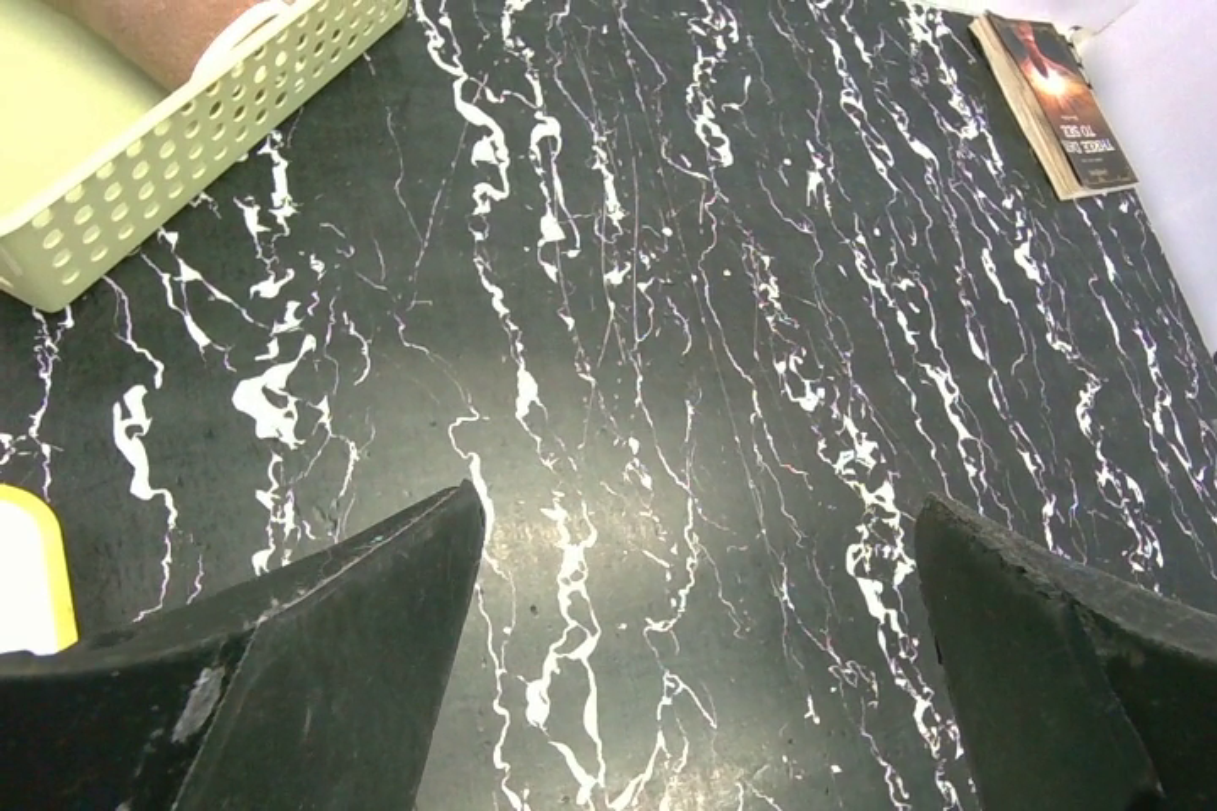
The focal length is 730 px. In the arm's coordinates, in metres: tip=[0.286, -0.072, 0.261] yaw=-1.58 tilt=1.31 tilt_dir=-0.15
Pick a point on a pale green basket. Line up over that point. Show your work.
Pale green basket: at (117, 147)
Spot straight below the gripper: (463, 626)
Error right in the picture ≈ -0.165 m
Error up in the picture ≈ 0.157 m
Picture right, in the arm's axes = (cos(yaw), sin(yaw)) = (cos(-1.58), sin(-1.58)) = (-0.009, -1.000)
Picture up, in the arm's axes = (-sin(yaw), cos(yaw)) = (1.000, -0.009)
Move = error right × picture right + error up × picture up = -0.165 × (-0.009, -1.000) + 0.157 × (1.000, -0.009) = (0.158, 0.164) m
New position = tip + move = (0.286, -0.072) + (0.158, 0.164) = (0.444, 0.092) m
Length of the move = √(0.158² + 0.164²) = 0.228 m
Lined up to begin with (within 0.02 m)? 0.228 ≥ 0.02, so no
